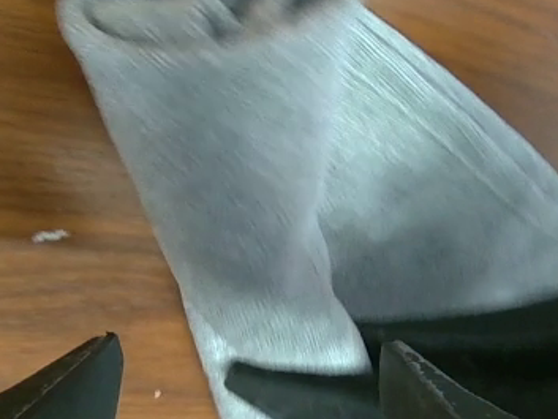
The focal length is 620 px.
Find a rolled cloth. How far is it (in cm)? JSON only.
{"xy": [241, 135], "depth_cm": 13.7}
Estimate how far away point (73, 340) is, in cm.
19.1
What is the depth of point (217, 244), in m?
0.155
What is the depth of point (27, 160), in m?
0.141
